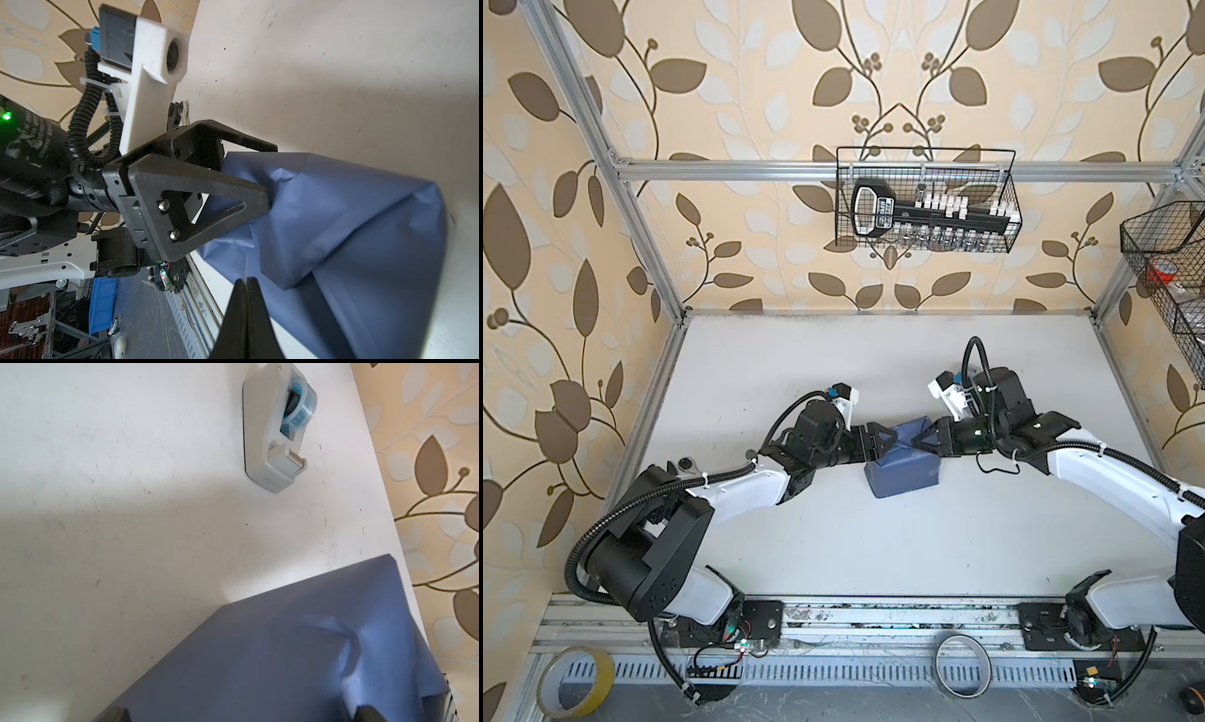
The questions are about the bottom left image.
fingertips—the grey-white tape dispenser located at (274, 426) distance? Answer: 24.6 centimeters.
